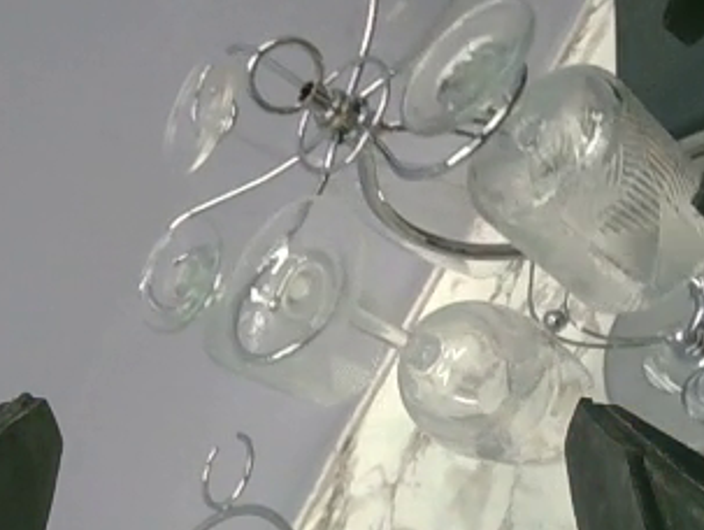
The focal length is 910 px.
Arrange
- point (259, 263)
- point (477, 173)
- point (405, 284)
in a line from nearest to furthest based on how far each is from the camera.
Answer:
point (477, 173)
point (259, 263)
point (405, 284)

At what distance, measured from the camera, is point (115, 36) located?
0.652 metres

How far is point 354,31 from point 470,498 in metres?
0.379

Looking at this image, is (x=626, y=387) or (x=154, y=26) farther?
(x=154, y=26)

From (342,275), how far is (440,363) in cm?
7.4

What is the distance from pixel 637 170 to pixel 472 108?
64 mm

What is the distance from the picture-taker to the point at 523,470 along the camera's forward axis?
25.88 inches

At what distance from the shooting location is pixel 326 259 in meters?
0.337

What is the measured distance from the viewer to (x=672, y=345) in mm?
585

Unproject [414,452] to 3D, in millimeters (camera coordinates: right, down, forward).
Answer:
(52, 155, 751)

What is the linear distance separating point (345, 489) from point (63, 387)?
25.9 centimetres

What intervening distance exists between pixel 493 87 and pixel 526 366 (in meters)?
0.118

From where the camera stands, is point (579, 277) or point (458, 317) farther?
point (458, 317)

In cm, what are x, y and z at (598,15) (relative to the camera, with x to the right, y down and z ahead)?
(21.5, -21.8, 80.3)

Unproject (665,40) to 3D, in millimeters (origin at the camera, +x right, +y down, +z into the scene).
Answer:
(227, -162, 665)

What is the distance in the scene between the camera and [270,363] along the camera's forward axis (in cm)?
33.3

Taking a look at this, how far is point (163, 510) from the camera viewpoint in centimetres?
77.5

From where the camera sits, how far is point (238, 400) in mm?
783

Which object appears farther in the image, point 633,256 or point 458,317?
point 458,317

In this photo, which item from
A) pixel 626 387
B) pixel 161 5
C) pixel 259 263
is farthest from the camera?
pixel 161 5

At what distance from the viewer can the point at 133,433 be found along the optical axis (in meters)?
0.743

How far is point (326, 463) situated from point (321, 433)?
0.030 m

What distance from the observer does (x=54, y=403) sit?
0.704 m
